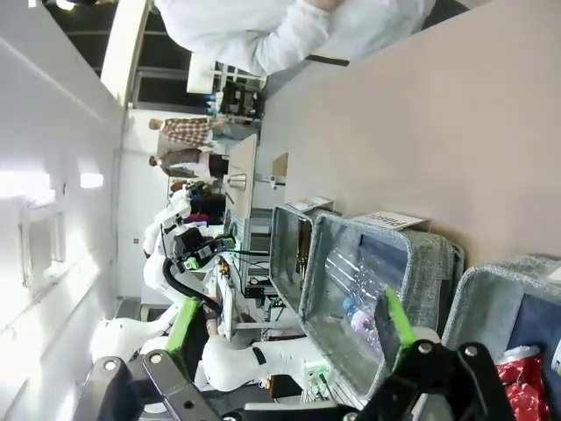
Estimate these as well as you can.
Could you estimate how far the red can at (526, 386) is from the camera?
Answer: approximately 0.201 metres
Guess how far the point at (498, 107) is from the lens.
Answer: approximately 0.299 metres
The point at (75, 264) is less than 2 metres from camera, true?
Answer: no
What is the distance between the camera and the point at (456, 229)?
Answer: approximately 0.369 metres
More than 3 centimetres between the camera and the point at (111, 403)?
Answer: yes
